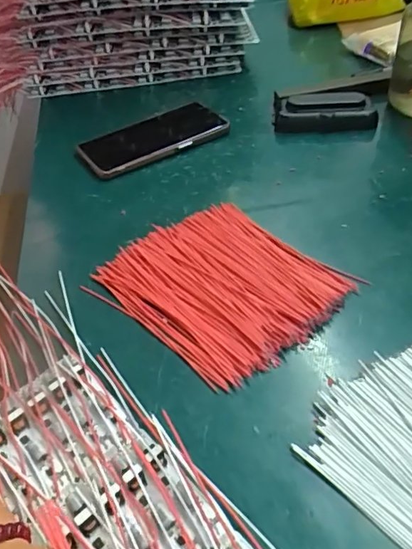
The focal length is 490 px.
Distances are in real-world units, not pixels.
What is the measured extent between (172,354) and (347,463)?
0.409 ft

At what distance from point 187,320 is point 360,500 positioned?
0.499ft

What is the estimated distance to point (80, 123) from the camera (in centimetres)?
67.9

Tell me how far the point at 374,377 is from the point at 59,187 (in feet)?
1.130

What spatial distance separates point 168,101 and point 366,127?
0.865 feet

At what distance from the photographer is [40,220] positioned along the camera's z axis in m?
0.448

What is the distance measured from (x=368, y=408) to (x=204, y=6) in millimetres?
522

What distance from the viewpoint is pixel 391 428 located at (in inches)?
11.15

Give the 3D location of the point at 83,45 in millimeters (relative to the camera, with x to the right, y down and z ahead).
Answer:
(-160, -301, 615)

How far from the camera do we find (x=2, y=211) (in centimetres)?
79.4

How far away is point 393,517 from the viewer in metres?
0.256

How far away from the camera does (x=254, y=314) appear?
0.338 metres

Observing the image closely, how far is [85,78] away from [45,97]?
6.3 centimetres

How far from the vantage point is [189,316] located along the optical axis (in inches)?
13.79

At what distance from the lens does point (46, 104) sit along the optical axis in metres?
0.663

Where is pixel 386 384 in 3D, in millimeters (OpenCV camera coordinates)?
(107, 65, 299)

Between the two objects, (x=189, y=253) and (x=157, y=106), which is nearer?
(x=189, y=253)

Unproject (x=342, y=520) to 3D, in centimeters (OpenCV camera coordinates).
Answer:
(6.9, 12.5, 25.7)

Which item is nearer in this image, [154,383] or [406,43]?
[154,383]

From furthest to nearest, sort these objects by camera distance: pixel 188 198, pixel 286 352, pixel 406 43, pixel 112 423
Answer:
pixel 406 43, pixel 188 198, pixel 286 352, pixel 112 423

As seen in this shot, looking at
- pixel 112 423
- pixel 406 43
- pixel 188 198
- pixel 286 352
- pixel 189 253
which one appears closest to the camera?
pixel 112 423

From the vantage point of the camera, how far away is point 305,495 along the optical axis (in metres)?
0.266
